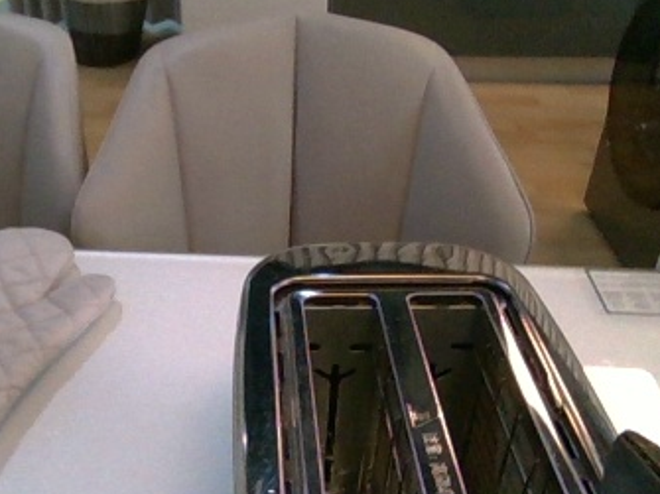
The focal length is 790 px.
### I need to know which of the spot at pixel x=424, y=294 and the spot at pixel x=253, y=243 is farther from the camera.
The spot at pixel x=253, y=243.

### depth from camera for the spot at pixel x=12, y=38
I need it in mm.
904 mm.

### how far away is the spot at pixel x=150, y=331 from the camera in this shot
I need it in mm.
681 mm.

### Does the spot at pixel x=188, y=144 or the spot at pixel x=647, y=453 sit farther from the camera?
The spot at pixel x=188, y=144.

